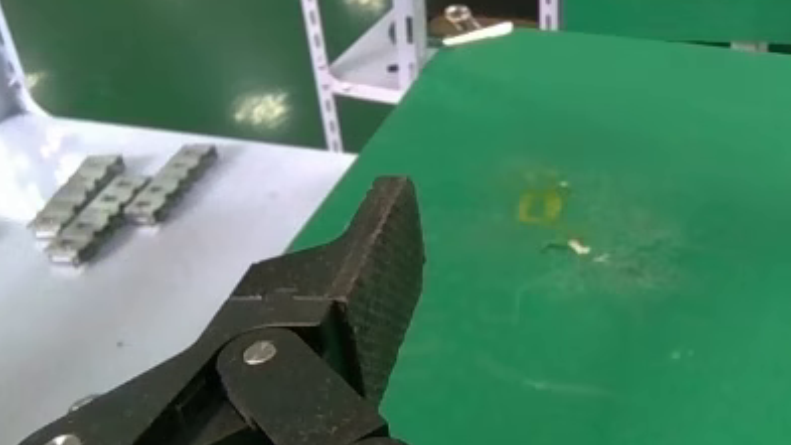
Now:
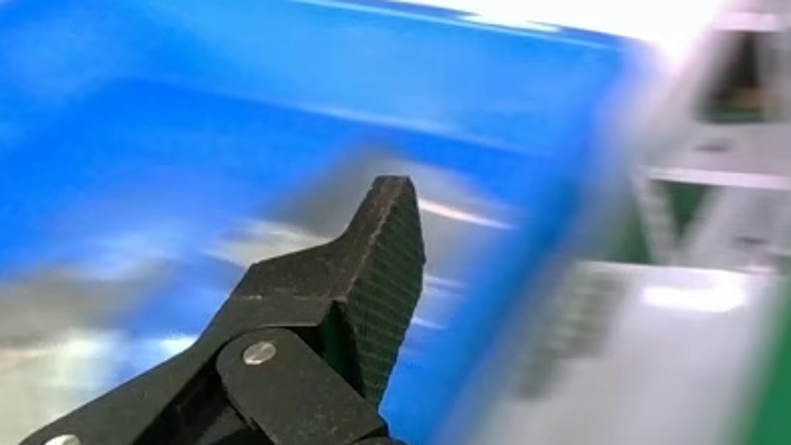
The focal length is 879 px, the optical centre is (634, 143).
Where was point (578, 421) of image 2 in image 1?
[136, 288]
